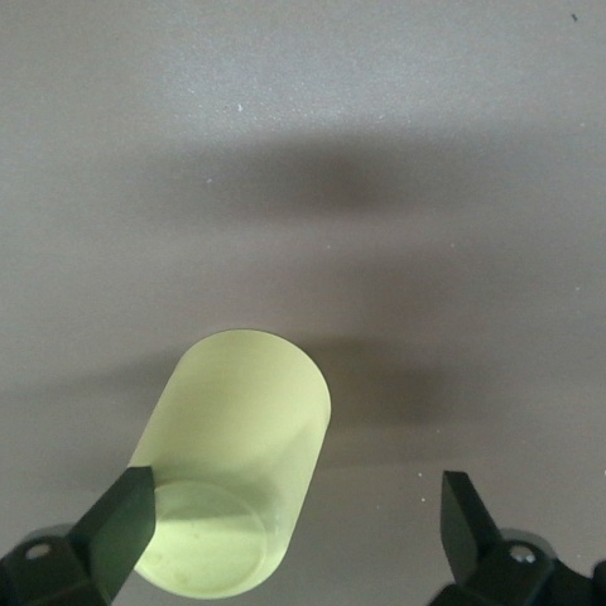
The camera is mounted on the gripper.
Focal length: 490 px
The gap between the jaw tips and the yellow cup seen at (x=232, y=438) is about 2.9 cm.
